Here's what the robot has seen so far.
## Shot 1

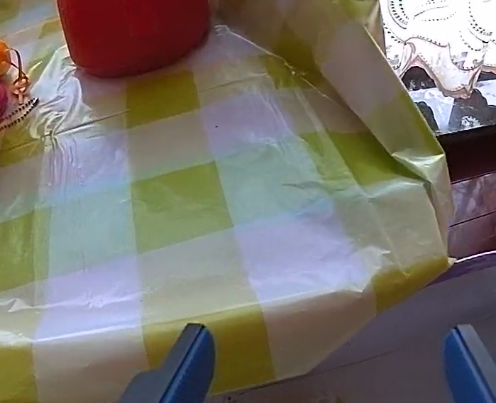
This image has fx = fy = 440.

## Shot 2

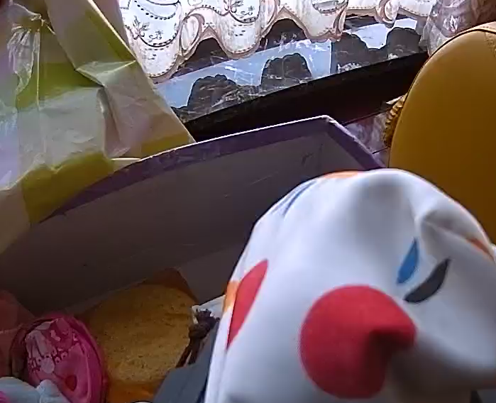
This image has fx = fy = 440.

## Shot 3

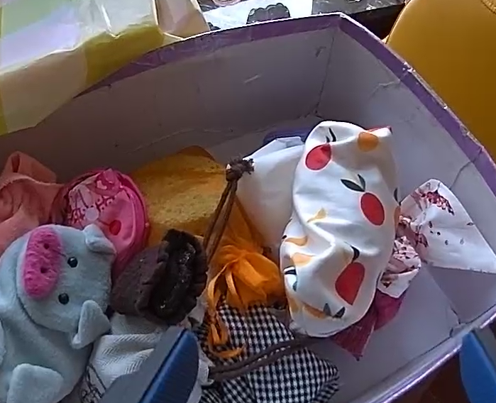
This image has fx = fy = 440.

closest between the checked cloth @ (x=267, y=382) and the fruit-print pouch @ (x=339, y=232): the fruit-print pouch
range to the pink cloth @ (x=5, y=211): 23.8 cm
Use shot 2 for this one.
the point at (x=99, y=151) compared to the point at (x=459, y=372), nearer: the point at (x=459, y=372)
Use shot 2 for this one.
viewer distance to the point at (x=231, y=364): 7.0 cm
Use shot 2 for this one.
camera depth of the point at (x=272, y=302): 7.2 cm
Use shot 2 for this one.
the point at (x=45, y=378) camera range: 21.3 cm
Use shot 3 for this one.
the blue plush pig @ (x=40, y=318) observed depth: 20.2 cm
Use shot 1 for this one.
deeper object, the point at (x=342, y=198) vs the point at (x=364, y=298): the point at (x=342, y=198)
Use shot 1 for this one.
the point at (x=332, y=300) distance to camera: 20.1 cm
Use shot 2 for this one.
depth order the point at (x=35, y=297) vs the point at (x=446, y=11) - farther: the point at (x=446, y=11)
